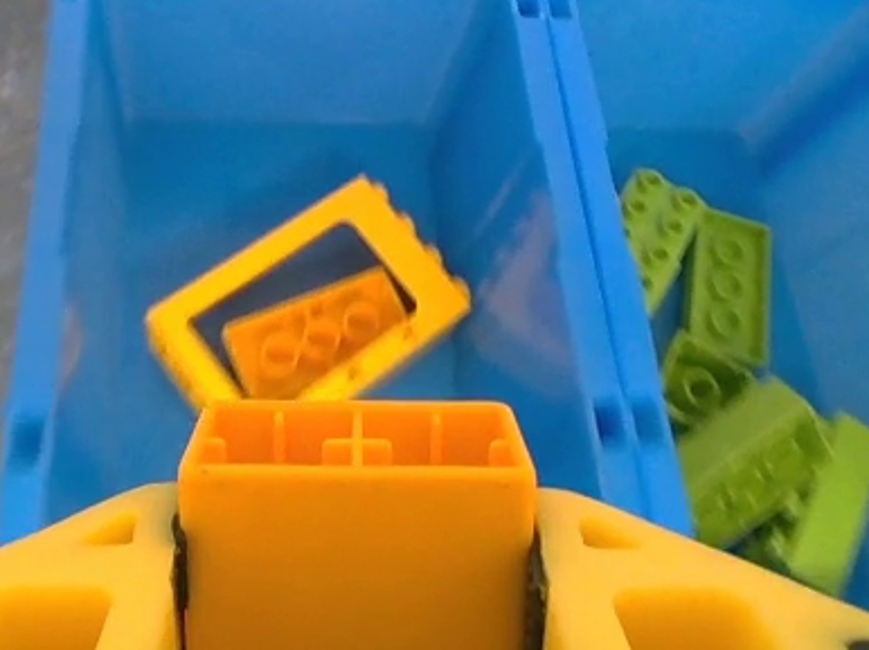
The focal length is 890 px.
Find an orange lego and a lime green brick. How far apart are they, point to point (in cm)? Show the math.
Orange lego: pixel (284, 345), depth ~ 30.7 cm
Lime green brick: pixel (755, 455), depth ~ 30.0 cm
Difference across the image ~ 16.5 cm
Depth difference = 30.7 - 30.0 = 0.7 cm
Distance = sqrt(difference across the image**2 + depth difference**2) = sqrt(16.5**2 + 0.7**2) = 16.5 cm
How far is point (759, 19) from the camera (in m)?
0.341
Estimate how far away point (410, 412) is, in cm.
8.6
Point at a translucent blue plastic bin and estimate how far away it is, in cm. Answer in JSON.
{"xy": [791, 75], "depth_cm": 36.8}
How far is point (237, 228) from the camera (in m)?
0.353
